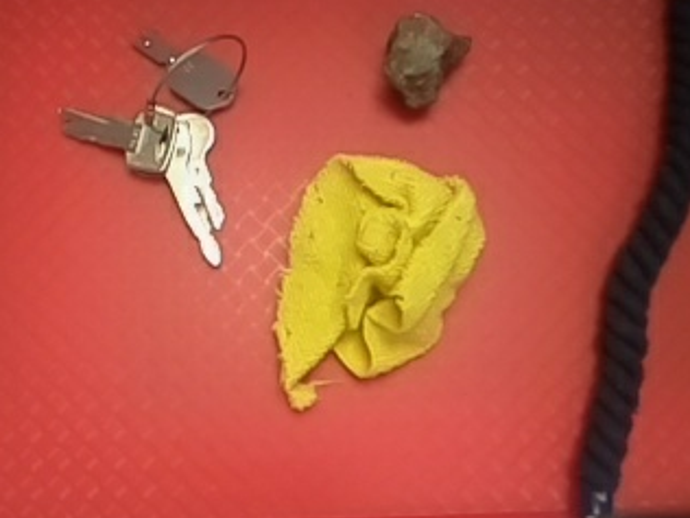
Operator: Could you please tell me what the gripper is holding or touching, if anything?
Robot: Nothing that can be seen
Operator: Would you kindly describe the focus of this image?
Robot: Slightly soft and blurry
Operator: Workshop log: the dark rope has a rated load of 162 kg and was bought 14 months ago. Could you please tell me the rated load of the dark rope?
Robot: 162 kg
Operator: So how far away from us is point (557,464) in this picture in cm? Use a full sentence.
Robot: The range from the camera to point (557,464) is 29.0 centimetres.
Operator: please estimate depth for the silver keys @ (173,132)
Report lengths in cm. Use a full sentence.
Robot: The distance from the camera to the silver keys @ (173,132) is 30.5 centimetres.
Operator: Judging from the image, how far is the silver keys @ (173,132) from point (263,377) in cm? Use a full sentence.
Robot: Point (263,377) lies at a distance from the silver keys @ (173,132) of about 10.8 centimetres.
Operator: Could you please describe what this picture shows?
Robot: A crumpled yellow cloth lies on a red textured surface with a bunch of metal keys on a ring, a small rough stone-like lump, and a dark twisted rope along the right side.
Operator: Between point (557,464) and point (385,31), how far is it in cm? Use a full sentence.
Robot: Measured in 3D, the distance from point (385,31) to point (557,464) is 19.7 centimetres.
